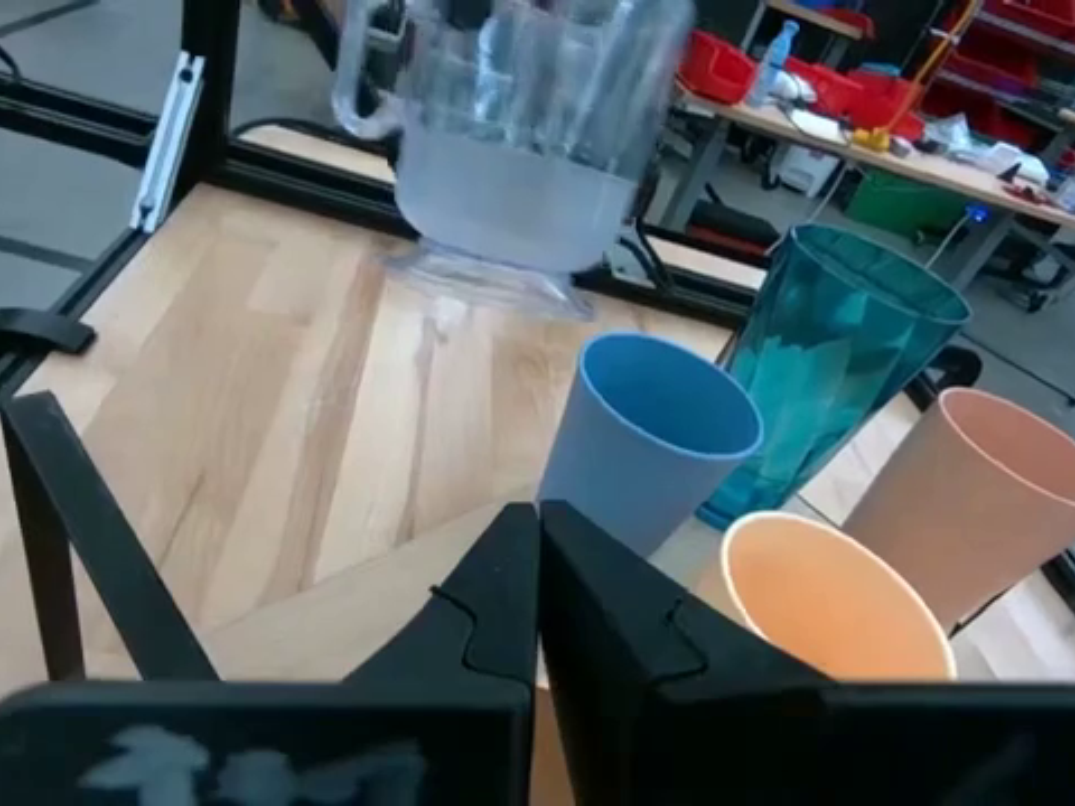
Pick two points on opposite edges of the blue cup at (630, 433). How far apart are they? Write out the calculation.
Real size ≈ 6.6 cm
Edges: (570, 401), (720, 481)
Size in pixels = √((720 − 570)² + (481 − 401)²) = 170 px
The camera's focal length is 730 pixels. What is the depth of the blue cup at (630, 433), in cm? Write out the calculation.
Depth = focal length × real size / size in pixels = 730 × 6.6 / 170 = 28.3 cm
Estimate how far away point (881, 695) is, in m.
0.034
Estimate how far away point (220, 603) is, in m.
0.335
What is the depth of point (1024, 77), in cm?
401.9
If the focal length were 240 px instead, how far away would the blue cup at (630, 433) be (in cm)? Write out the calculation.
Depth = focal length × real size / size in pixels = 240 × 6.6 / 170 = 9.3 cm
